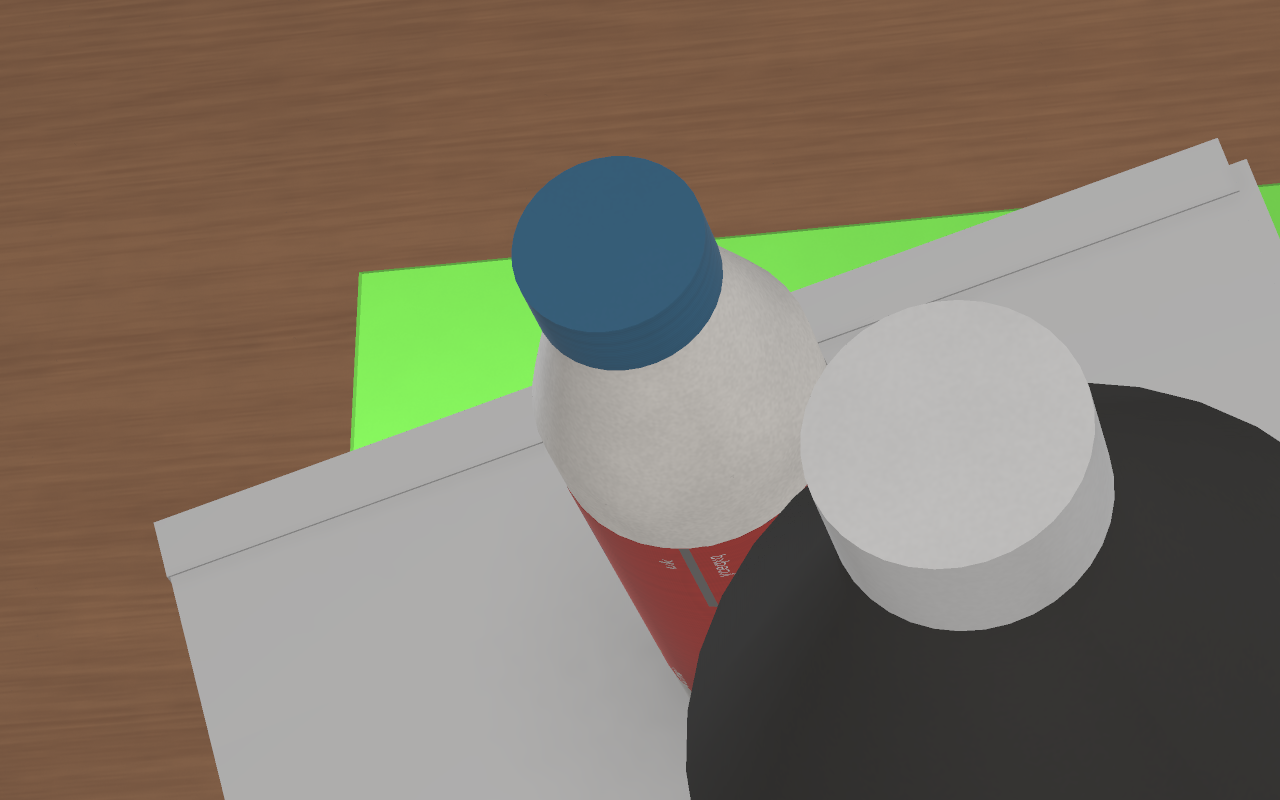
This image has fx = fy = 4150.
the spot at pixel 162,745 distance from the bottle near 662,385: 1.77 m
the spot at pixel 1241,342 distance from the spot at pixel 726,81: 1.73 m
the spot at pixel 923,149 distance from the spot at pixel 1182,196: 1.66 m
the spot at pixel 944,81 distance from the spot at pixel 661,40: 0.18 m
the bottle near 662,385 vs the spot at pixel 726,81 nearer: the bottle near 662,385
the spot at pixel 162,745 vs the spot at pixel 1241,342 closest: the spot at pixel 1241,342
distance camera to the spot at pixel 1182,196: 0.78 m
